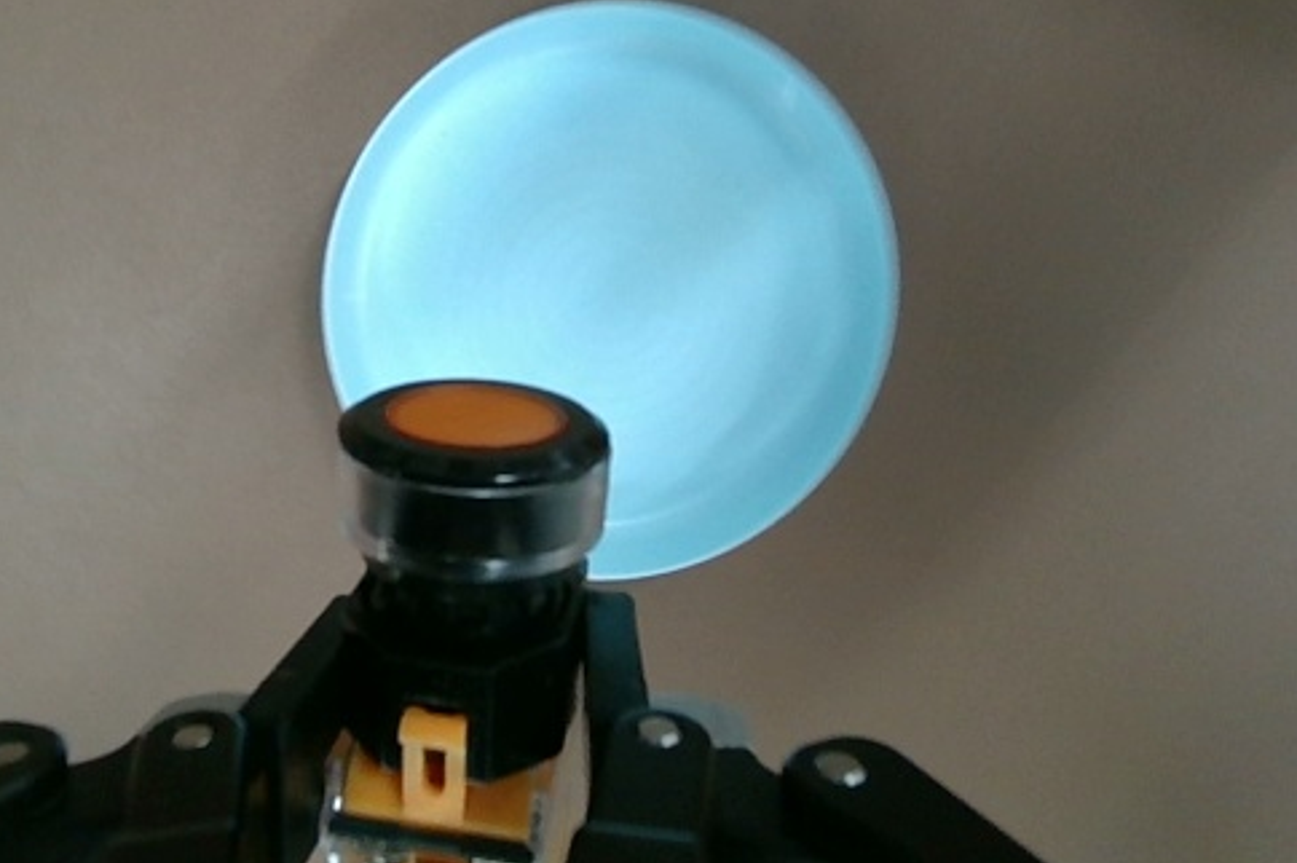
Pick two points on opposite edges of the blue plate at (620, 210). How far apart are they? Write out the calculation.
Real size ≈ 18.6 cm
Opposite edges: (394, 110), (855, 429)
Size in the image = √((855 − 394)² + (429 − 110)²) = 561 px
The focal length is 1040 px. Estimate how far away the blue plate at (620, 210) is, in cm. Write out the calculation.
Distance = focal length × real size ÷ size in the image = 1040 × 18.6 ÷ 561 = 34.5 cm
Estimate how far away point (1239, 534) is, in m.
0.40
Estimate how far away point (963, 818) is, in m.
0.10
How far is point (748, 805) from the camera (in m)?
0.11
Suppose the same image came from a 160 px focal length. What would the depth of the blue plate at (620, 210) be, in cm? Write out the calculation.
Distance = focal length × real size ÷ size in the image = 160 × 18.6 ÷ 561 = 5.3 cm
